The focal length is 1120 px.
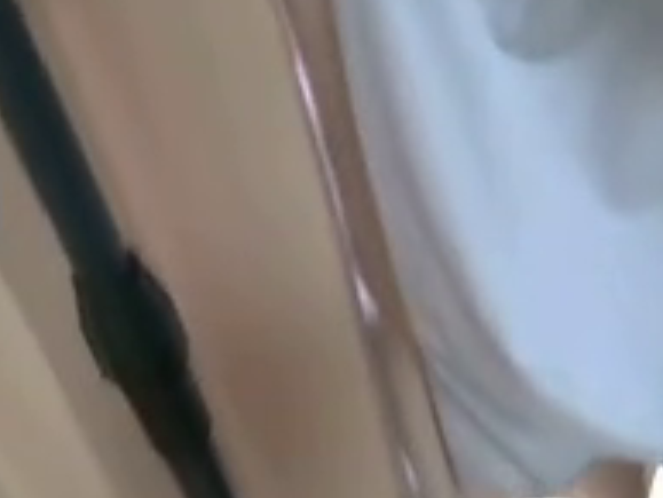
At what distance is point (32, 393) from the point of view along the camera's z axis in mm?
697

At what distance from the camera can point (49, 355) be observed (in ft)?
2.261

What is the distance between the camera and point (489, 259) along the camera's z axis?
1.559ft

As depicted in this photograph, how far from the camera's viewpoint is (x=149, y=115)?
62.3 centimetres

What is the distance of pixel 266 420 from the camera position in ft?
2.671

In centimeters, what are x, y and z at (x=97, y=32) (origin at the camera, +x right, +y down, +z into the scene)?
(-12.3, -11.4, 58.4)

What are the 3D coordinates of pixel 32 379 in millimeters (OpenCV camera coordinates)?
(-186, 81, 692)

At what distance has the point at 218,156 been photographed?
2.127 feet

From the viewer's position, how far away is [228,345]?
2.486ft

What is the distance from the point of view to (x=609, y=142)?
425mm

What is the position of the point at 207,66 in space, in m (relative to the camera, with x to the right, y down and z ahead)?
(-0.067, -0.098, 0.602)

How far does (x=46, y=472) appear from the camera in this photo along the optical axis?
74.0 centimetres
